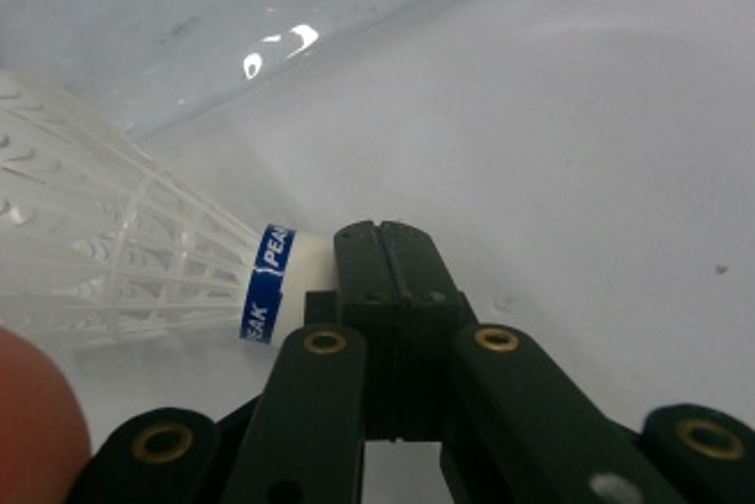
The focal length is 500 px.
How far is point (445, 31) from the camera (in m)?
0.156
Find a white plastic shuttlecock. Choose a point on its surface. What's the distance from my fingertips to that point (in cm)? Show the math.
Where the fingertips would meet: at (381, 305), depth ≈ 11.2 cm
White plastic shuttlecock: at (49, 238), depth ≈ 8.9 cm
Ahead = object depth - fingertip depth = 8.9 - 11.2 = -2.3 cm
Right of the fingertips ≈ -6.1 cm
Down from the fingertips ≈ -1.3 cm
Straight-line distance = √(ahead² + right² + down²) = √((-2.3)² + (-6.1)² + (-1.3)²) = 6.6 cm
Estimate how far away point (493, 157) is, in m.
0.135
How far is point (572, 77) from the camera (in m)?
0.142
